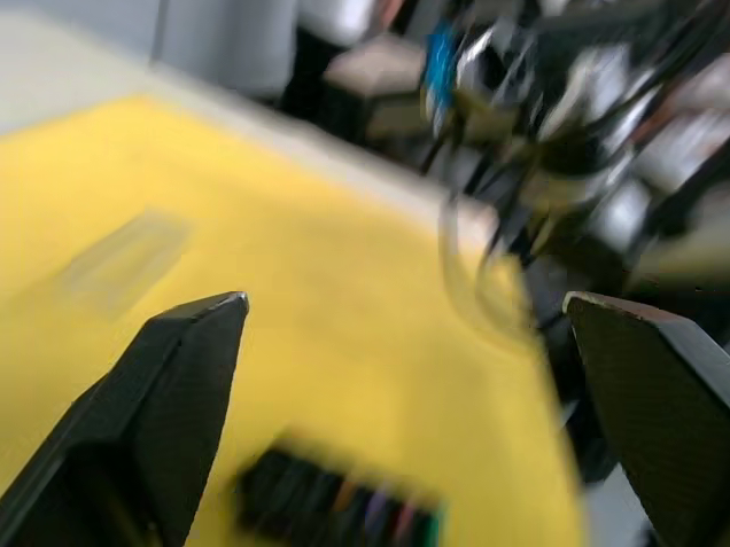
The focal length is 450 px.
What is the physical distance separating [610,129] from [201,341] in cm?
27.9

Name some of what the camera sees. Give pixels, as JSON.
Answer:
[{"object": "clear cover", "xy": [121, 263]}]

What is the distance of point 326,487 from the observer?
217 mm

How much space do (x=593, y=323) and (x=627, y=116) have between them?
238mm

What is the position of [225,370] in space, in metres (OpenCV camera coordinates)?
(-0.027, 0.019, 0.088)

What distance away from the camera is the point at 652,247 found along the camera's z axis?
0.36 metres

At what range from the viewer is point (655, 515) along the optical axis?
0.07 meters

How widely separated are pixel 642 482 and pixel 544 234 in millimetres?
302

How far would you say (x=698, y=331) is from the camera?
0.236 ft

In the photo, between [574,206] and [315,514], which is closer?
[315,514]

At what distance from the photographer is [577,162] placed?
0.28 metres

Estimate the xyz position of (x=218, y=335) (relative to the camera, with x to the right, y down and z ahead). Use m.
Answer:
(-0.027, 0.012, 0.084)

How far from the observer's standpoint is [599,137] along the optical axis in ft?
0.88

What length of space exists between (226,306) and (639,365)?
0.07 metres

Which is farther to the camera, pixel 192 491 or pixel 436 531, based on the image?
pixel 436 531

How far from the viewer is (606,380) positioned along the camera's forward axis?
0.280 feet

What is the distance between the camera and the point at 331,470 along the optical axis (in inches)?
8.89

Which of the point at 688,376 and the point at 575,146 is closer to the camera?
the point at 688,376
